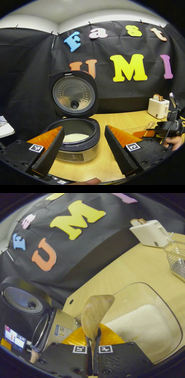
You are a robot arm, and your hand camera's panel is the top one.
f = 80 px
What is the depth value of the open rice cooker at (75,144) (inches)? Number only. 7.3
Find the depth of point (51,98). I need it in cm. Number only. 35.2
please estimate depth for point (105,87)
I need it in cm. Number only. 75.9
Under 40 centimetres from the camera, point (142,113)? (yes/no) no
